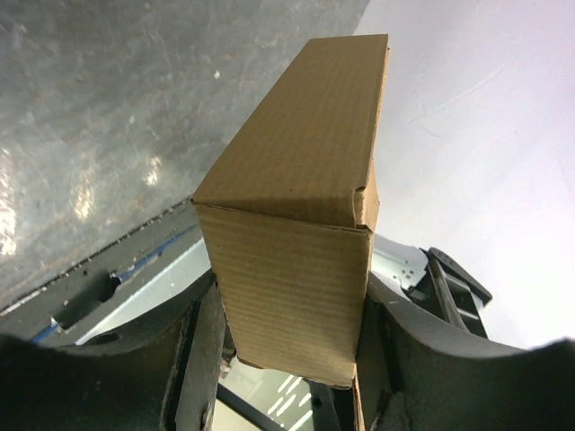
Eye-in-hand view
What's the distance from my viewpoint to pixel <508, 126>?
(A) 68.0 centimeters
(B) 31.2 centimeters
A
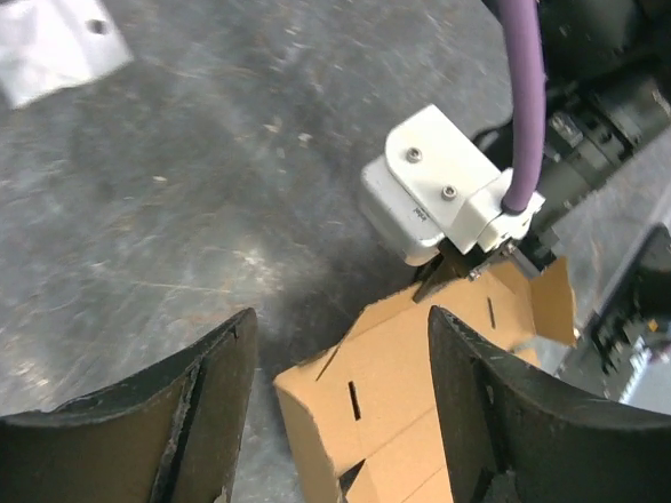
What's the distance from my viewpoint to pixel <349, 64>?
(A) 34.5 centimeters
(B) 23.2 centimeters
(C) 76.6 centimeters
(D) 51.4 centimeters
A
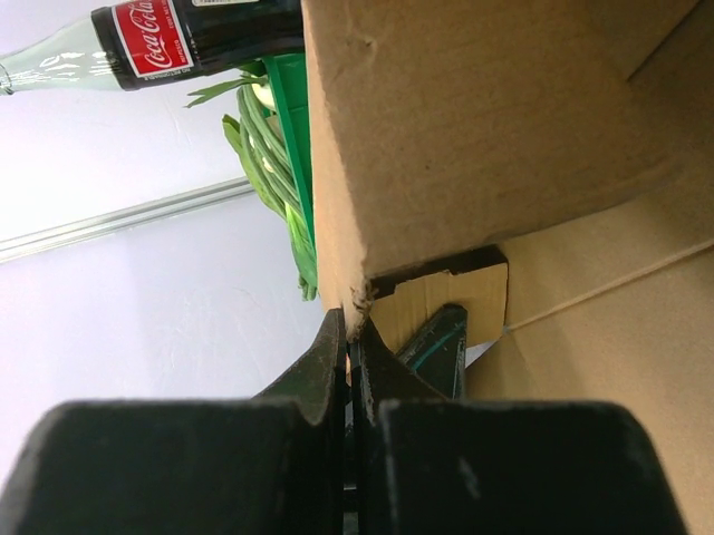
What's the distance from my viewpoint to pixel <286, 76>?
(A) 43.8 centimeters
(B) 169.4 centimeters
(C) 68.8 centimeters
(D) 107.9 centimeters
A
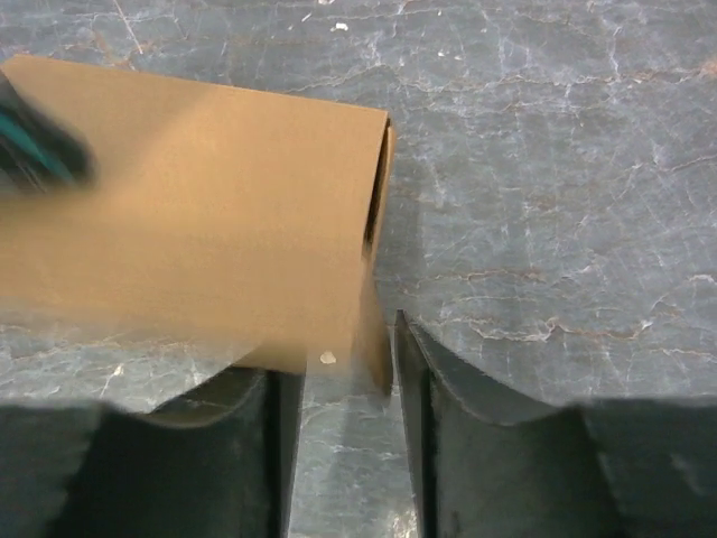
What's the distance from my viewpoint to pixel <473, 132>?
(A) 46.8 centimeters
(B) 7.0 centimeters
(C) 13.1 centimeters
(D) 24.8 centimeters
D
